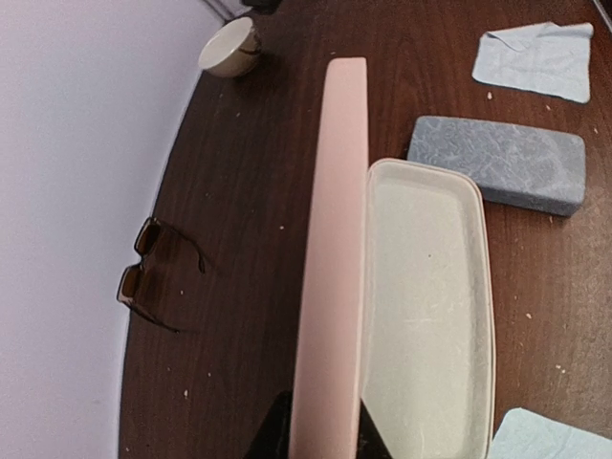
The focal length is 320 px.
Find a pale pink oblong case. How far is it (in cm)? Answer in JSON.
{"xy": [326, 389], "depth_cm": 6.3}
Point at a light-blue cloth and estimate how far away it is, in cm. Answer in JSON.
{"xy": [528, 435], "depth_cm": 18.8}
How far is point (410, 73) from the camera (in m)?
0.339
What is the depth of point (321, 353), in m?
0.066
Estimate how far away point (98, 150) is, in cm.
44.4
